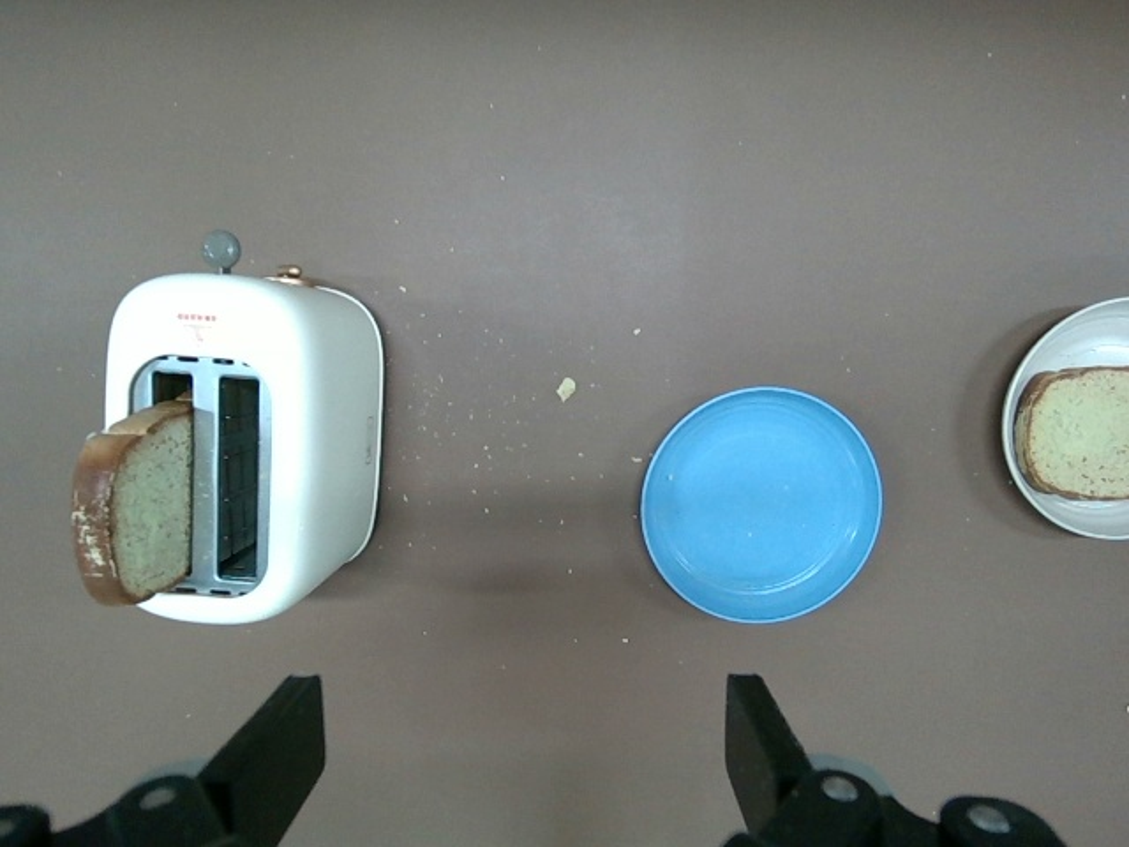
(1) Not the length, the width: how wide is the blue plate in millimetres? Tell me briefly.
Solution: That'd be about 199 mm.
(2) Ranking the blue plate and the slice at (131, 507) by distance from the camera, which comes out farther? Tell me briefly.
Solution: It would be the blue plate.
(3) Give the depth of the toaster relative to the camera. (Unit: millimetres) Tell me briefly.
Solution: Roughly 412 mm from the viewpoint.
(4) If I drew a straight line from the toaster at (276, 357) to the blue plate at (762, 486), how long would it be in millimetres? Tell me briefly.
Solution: It comes to 389 mm.
